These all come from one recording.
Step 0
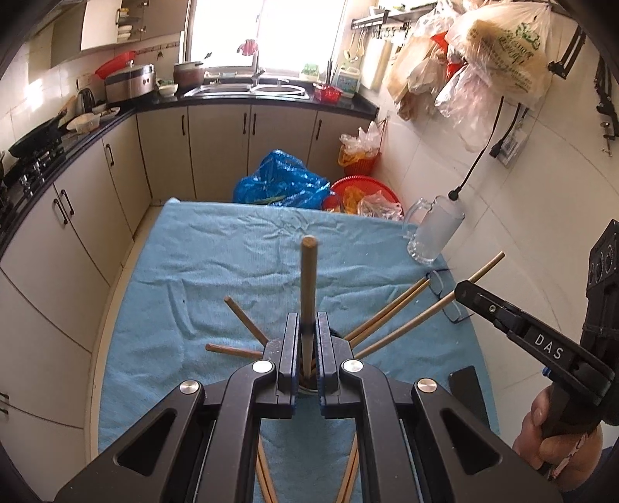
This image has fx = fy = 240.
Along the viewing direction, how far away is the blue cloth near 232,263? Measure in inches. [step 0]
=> About 16.7in.
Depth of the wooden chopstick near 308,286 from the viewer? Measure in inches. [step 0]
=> About 4.4in.
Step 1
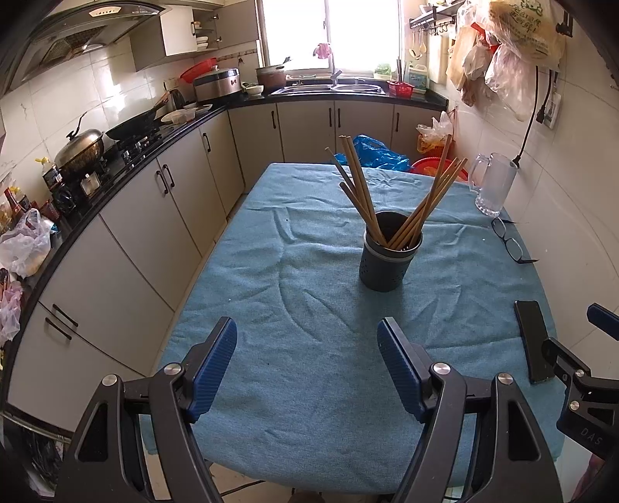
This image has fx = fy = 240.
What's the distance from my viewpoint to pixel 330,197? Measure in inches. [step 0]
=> About 31.5in.
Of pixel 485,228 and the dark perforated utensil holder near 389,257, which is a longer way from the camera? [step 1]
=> Pixel 485,228.
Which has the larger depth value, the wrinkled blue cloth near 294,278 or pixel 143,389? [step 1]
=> The wrinkled blue cloth near 294,278.
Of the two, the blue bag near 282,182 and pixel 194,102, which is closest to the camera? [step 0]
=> The blue bag near 282,182.
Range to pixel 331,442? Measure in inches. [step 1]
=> About 8.5in.
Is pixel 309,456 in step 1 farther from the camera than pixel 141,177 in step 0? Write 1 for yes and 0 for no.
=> 0
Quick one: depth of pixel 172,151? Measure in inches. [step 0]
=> About 46.8in.
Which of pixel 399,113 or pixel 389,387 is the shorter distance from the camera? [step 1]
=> Pixel 389,387.
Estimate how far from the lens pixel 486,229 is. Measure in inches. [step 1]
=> About 17.4in.
